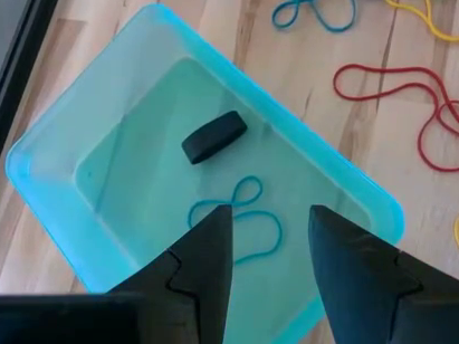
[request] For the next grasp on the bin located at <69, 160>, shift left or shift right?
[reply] It's left for the bin located at <69, 160>.
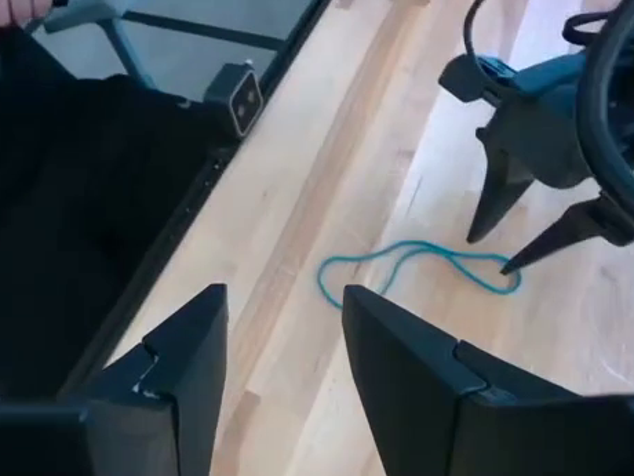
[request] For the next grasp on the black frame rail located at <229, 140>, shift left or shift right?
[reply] It's left for the black frame rail located at <229, 140>.
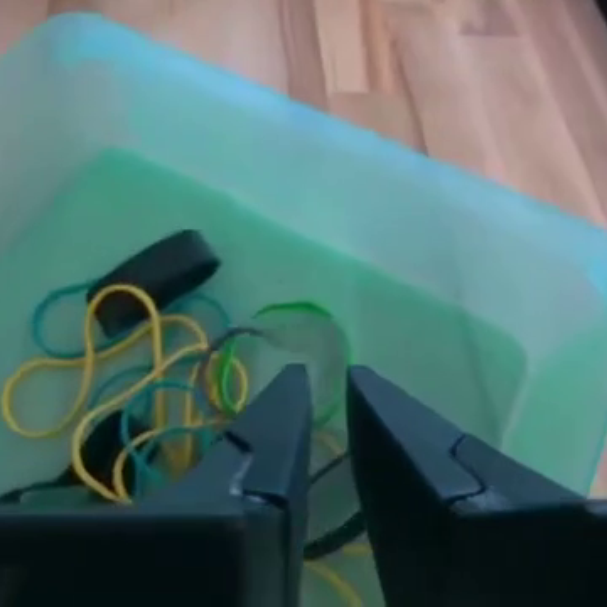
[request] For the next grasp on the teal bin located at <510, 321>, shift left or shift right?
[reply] It's right for the teal bin located at <510, 321>.
